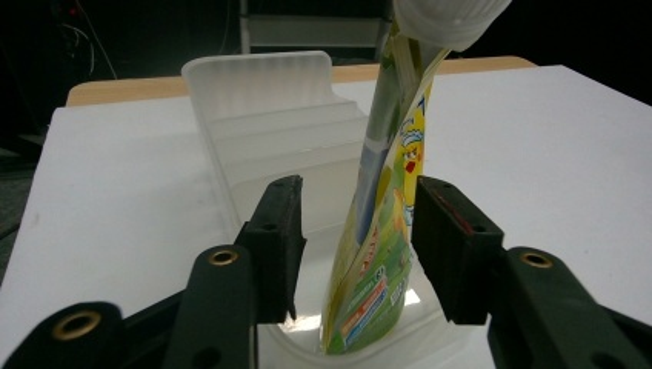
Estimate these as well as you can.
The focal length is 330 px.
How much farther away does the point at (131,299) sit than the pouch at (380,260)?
~1.7 in
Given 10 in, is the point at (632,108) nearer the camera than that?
no
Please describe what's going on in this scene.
Two dark gripper fingers are positioned on either side of a green and yellow pouch with a whitish cap-like top. Behind and beneath it is a translucent, ridged plastic tray on a white tabletop with a wooden edge. The background is dark, with some thin cables visible on the left.
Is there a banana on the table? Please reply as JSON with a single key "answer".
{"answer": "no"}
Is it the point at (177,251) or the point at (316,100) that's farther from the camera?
the point at (316,100)
